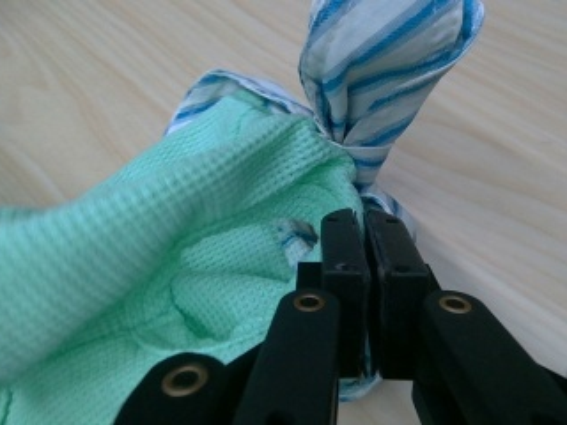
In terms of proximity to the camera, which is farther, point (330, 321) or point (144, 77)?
point (144, 77)

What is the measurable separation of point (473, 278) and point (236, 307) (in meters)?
0.089

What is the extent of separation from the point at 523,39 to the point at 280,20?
0.428 feet

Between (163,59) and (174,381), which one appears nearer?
(174,381)

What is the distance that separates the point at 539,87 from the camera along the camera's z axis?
17.4cm

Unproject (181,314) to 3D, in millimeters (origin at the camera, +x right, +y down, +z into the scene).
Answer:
(-32, 33, 127)

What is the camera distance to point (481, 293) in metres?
0.137

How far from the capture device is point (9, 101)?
8.43 inches

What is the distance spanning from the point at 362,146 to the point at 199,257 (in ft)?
0.209

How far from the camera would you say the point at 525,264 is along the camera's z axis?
13.8 cm

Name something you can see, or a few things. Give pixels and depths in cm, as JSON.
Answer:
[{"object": "fabric", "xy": [165, 266], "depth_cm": 13.1}]

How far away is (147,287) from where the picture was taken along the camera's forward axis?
0.426 feet

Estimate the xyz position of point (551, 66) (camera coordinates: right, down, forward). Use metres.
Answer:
(0.134, -0.073, 0.179)

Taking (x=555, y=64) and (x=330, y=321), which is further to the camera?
(x=555, y=64)

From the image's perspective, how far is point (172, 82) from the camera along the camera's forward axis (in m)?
0.205

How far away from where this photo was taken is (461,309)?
6.5cm

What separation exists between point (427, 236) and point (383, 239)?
73 mm

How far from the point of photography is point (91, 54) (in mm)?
223
